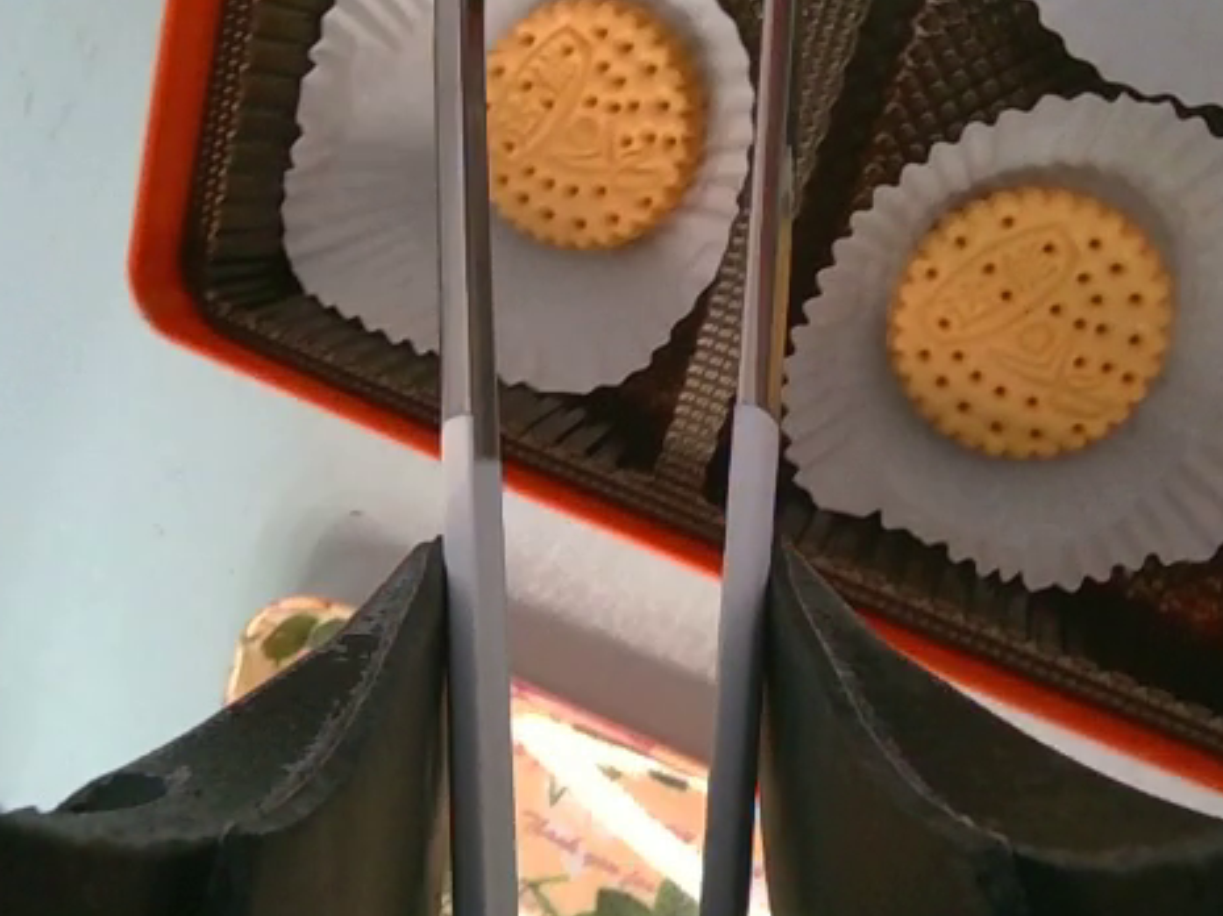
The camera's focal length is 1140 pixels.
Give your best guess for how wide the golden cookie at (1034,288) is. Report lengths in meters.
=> 0.046 meters
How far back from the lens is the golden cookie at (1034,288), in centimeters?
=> Estimated at 19.3 centimeters.
